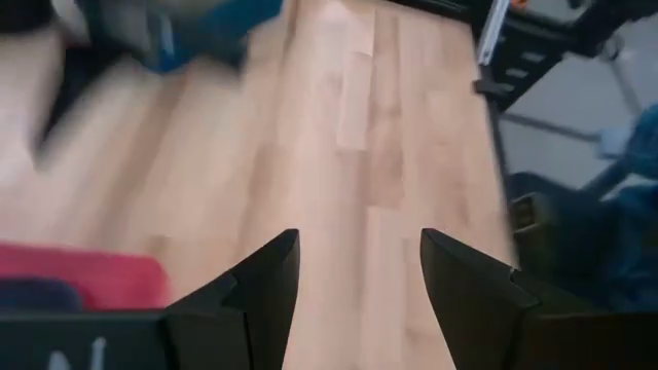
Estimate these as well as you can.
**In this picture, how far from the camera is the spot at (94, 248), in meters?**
~0.320 m.

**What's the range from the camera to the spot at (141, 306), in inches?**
~12.1 in.

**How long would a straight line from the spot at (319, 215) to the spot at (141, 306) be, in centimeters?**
~20.0 cm.

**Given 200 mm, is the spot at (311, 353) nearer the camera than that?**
No.

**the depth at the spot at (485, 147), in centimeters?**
~50.9 cm.

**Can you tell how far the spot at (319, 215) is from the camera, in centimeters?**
~39.2 cm.

